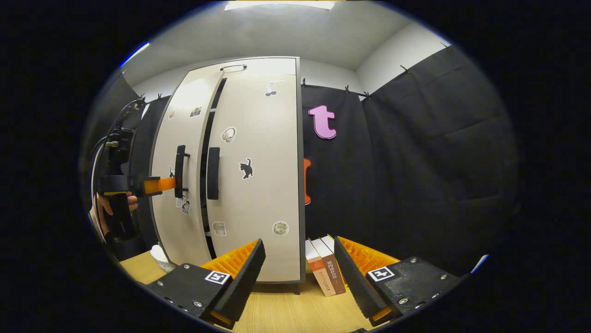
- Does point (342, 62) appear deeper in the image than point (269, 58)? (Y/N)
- Y
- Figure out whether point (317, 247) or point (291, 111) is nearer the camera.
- point (291, 111)
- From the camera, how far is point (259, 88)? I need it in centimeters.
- around 40.3cm
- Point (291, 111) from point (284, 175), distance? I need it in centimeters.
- around 21.0cm
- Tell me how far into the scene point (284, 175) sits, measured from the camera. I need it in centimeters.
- around 37.1cm
